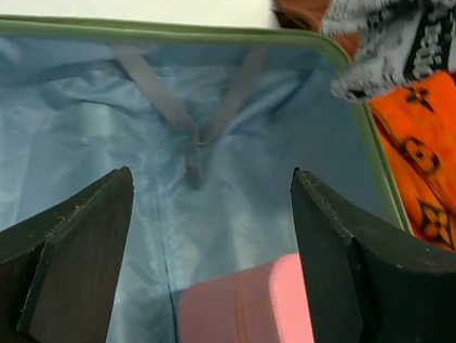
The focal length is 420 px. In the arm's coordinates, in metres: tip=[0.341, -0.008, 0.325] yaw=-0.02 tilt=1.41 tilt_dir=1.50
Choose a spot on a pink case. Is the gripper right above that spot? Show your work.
Pink case: at (243, 322)
Where the gripper would land: (125, 301)
Error right in the image ~ 0.071 m
Error up in the image ~ -0.029 m
Image right, in the arm's axes = (cos(yaw), sin(yaw)) = (cos(-0.02), sin(-0.02)) = (1.000, -0.020)
Image up, in the arm's axes = (-sin(yaw), cos(yaw)) = (0.020, 1.000)
Move = error right * image right + error up * image up = 0.071 * (1.000, -0.020) + (-0.029) * (0.020, 1.000) = (0.070, -0.030) m
Goal = tip + move = (0.341, -0.008) + (0.070, -0.030) = (0.411, -0.038) m
Length of the move = sqrt(0.070**2 + (-0.030)**2) = 0.076 m
Lined up (within 0.02 m)? 0.076 >= 0.02, so no
